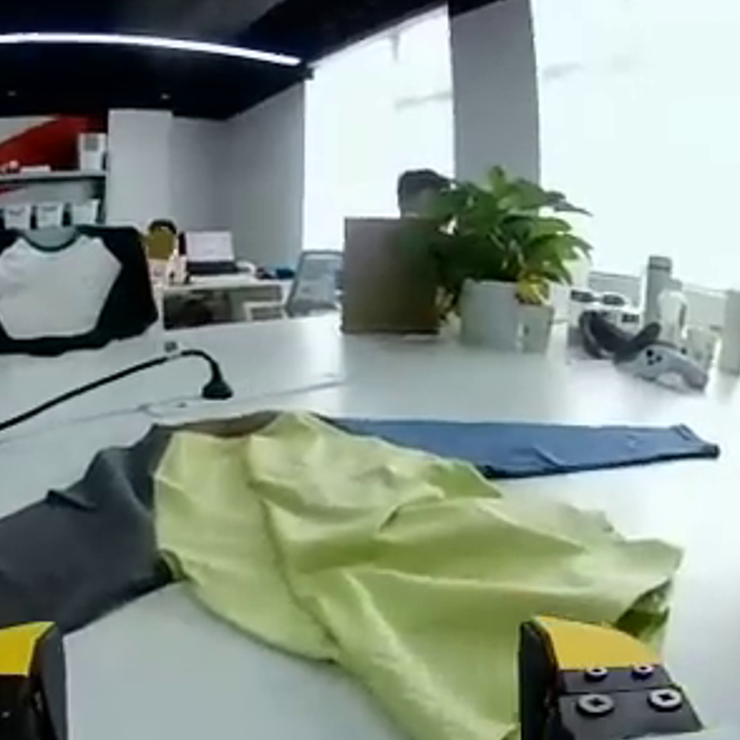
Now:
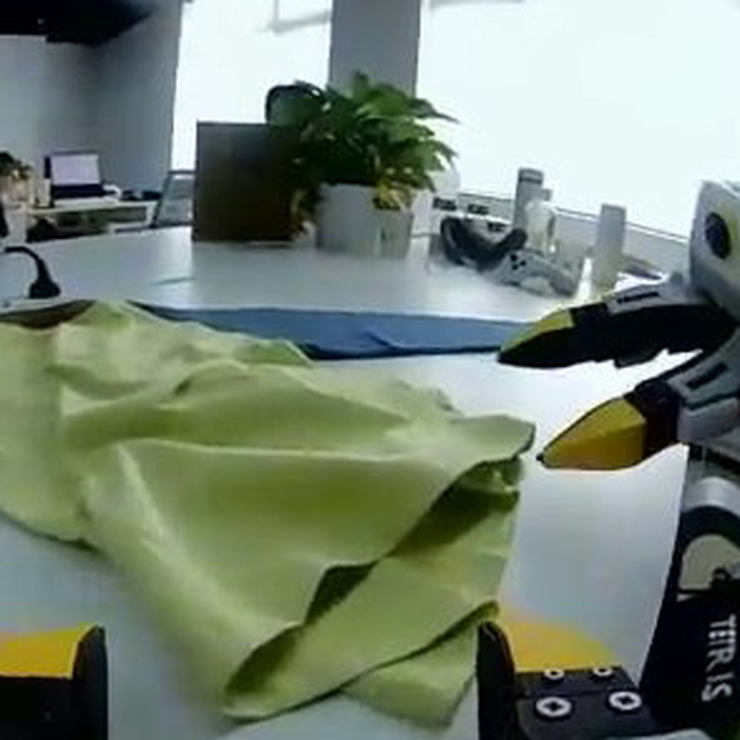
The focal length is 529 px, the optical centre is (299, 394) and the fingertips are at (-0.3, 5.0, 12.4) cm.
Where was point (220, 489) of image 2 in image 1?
[441, 616]
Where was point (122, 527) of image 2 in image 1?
[371, 652]
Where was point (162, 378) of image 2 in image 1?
[372, 507]
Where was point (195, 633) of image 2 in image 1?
[442, 738]
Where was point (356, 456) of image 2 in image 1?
[549, 589]
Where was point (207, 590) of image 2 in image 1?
[448, 704]
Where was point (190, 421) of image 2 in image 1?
[401, 550]
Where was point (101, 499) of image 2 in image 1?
[345, 625]
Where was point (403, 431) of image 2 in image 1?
[580, 560]
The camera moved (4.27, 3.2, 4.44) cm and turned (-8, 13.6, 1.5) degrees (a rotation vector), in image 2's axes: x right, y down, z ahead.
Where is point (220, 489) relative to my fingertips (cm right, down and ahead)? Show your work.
Same point in image 1: (441, 616)
Lens distortion: too large to triangulate
Depth by eye ≈ 19.5 cm
Right of the camera = (x - centre x) · depth / focal length = (220 - 299) · 19.5 / 529 = -2.9 cm
Down from the camera = (y - centre y) · depth / focal length = (489 - 394) · 19.5 / 529 = 3.5 cm
Offset = (right, down, depth) - fingertips = (-2.9, 3.5, 19.5) - (-0.3, 5.0, 12.4) = (-2.6, -1.5, 7.1) cm
Would closing now pinch that exact spot? no
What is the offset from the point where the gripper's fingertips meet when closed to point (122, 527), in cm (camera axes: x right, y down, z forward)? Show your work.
Same point in image 1: (371, 652)
Lens distortion: too large to triangulate
Depth by eye ≈ 17.0 cm
Right of the camera ≈ -6.1 cm
Down from the camera ≈ 4.6 cm
Offset = (right, down, depth) - fingertips = (-6.1, 4.6, 17.0) - (-0.3, 5.0, 12.4) = (-5.8, -0.4, 4.6) cm
Would closing now pinch that exact spot? no
